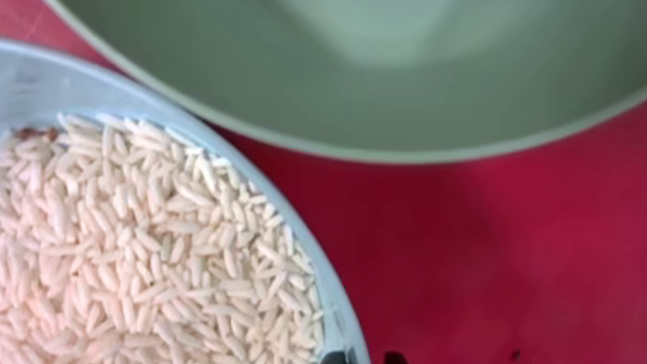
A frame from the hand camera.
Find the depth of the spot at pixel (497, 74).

10.2 centimeters

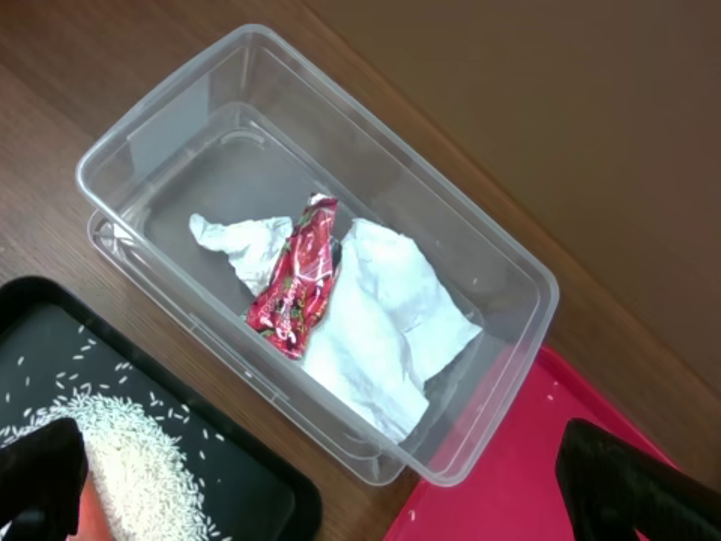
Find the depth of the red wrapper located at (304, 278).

37.9 centimeters

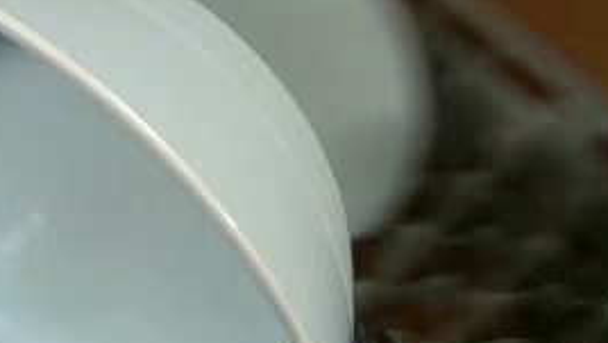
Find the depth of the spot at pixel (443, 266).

41.9 centimeters

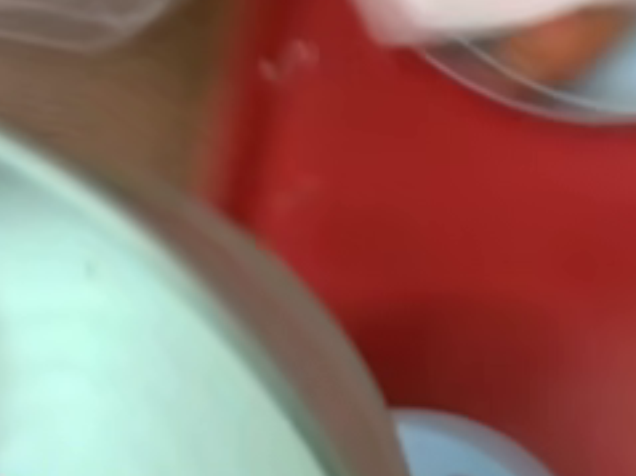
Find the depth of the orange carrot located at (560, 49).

24.6 centimeters

